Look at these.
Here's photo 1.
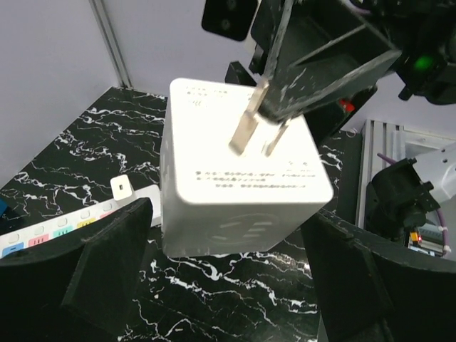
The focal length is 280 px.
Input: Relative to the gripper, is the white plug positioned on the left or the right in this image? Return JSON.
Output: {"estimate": "left"}
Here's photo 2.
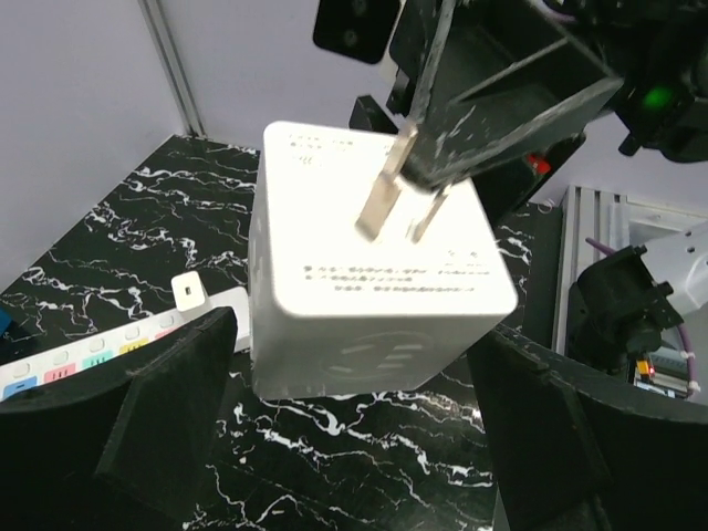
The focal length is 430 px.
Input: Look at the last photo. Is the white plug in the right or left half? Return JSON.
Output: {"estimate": "left"}
